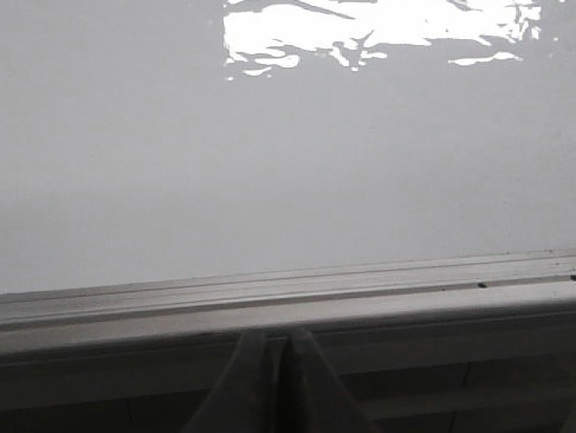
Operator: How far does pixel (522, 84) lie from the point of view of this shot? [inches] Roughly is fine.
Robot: about 8 inches
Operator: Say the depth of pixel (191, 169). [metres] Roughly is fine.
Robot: about 0.19 metres
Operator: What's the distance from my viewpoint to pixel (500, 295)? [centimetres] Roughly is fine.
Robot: about 19 centimetres
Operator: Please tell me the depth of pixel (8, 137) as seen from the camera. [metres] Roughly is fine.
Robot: about 0.18 metres
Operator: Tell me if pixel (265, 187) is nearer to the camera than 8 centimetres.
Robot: no
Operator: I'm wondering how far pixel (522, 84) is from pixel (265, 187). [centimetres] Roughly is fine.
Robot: about 10 centimetres
